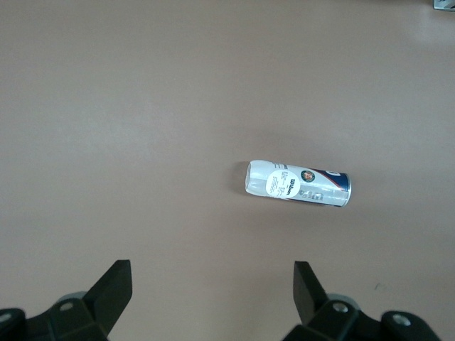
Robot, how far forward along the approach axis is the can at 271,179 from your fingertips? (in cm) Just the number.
38.8
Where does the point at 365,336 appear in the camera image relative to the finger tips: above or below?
Below
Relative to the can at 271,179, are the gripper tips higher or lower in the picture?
Lower
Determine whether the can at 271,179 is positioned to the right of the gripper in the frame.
Yes
